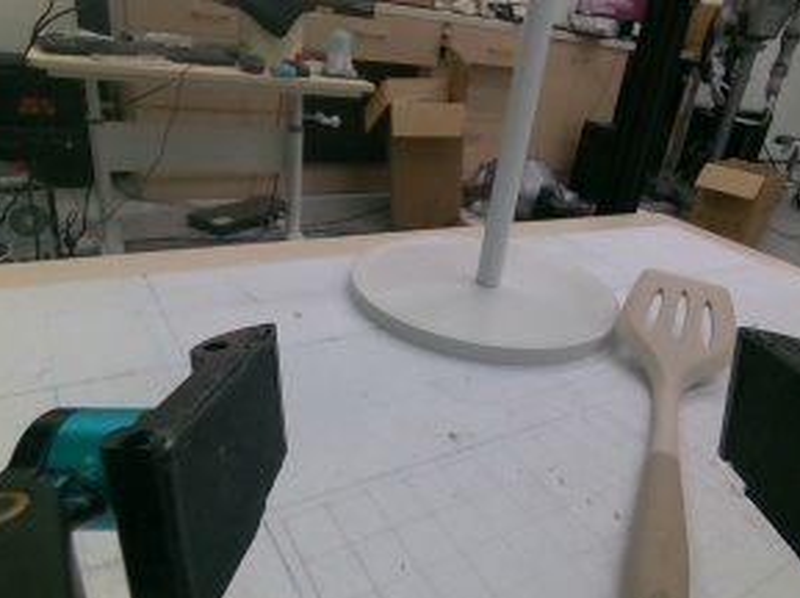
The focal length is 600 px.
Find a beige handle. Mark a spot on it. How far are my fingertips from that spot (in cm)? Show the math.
Where the fingertips would meet: at (497, 371), depth ≈ 11.4 cm
Beige handle: at (660, 557), depth ≈ 23.9 cm
Ahead = object depth - fingertip depth = 23.9 - 11.4 = 12.5 cm
Right of the fingertips ≈ 7.6 cm
Down from the fingertips ≈ 8.2 cm
Distance = √(ahead² + right² + down²) = √(12.5² + 7.6² + 8.2²) = 16.8 cm
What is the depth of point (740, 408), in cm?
9.7
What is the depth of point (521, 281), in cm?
48.8
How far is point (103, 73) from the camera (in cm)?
137.6
